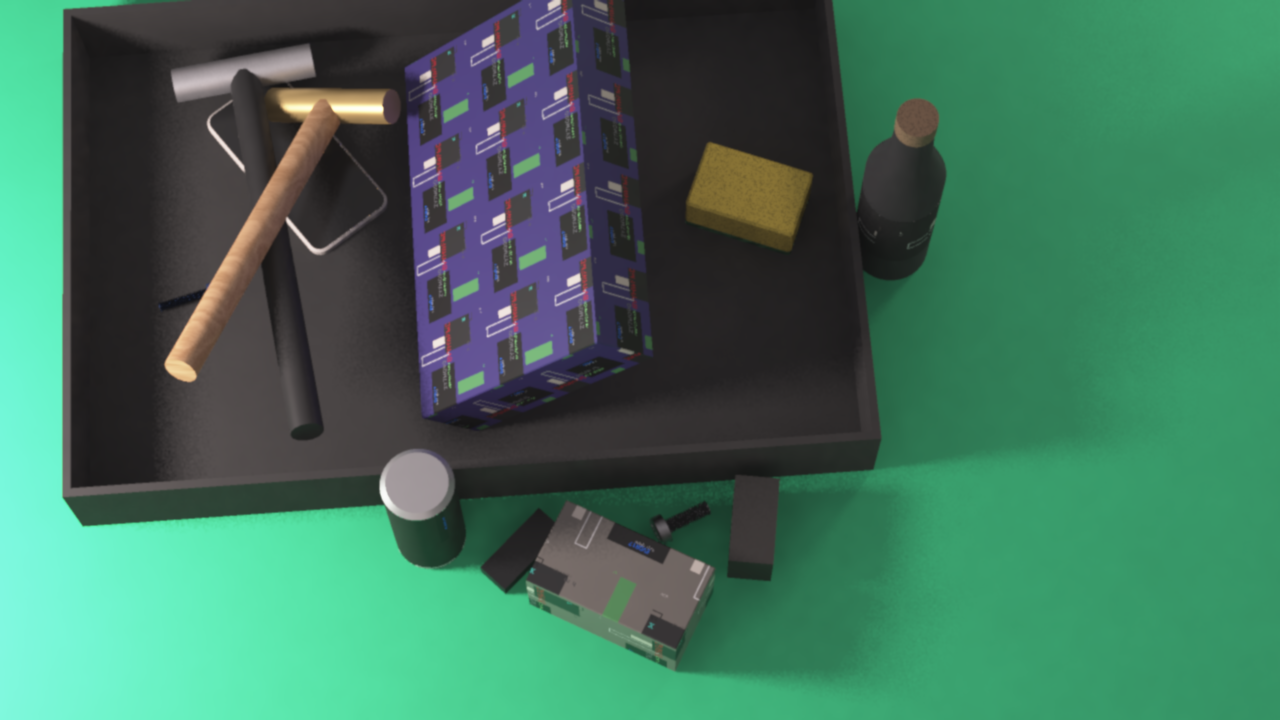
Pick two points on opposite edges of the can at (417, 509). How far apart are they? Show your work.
Actual span: about 5.1 cm
Edges: (388, 517), (458, 500)
Span in the image = sqrt((458 - 388)^2 + (517 - 500)^2) = 72 px
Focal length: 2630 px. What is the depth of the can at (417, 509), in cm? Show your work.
Depth = focal length * actual span / span in the image = 2630 * 5.1 / 72 = 186.3 cm
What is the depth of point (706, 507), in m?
1.972
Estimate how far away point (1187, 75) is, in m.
2.113
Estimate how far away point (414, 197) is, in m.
2.029
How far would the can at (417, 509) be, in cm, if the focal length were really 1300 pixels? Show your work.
Depth = focal length * actual span / span in the image = 1300 * 5.1 / 72 = 92.1 cm
